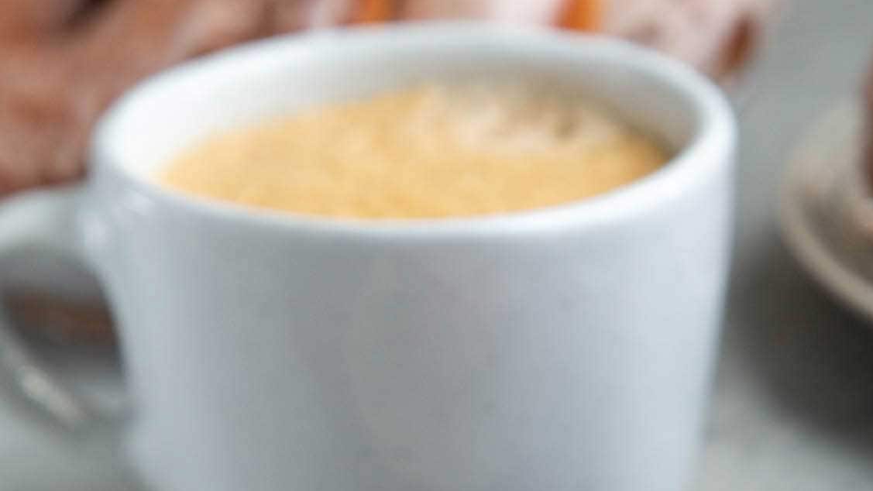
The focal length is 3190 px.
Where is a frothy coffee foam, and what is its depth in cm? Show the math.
Position in the image: (422, 154)
Endpoints: (161, 175), (659, 144)
Size in pixels = sqrt((659 - 161)^2 + (175 - 144)^2) = 499 px
Real size: about 7.2 cm
Depth = focal length * real size / size in pixels = 3190 * 7.2 / 499 = 46.0 cm
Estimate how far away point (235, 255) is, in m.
0.425
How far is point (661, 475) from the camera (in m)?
0.456
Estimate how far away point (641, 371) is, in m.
0.444
